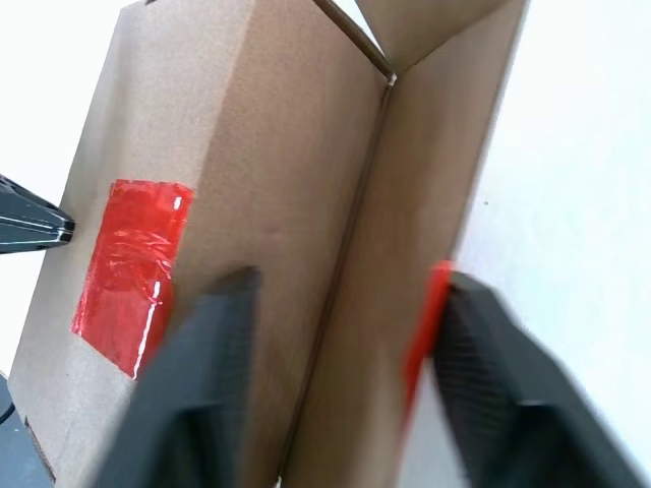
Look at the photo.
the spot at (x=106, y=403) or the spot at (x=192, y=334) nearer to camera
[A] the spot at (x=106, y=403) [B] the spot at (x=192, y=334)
[B] the spot at (x=192, y=334)
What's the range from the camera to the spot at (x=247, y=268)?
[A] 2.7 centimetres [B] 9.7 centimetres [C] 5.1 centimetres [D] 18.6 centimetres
[B] 9.7 centimetres
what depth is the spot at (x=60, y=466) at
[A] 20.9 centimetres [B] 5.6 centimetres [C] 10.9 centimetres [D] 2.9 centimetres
[C] 10.9 centimetres
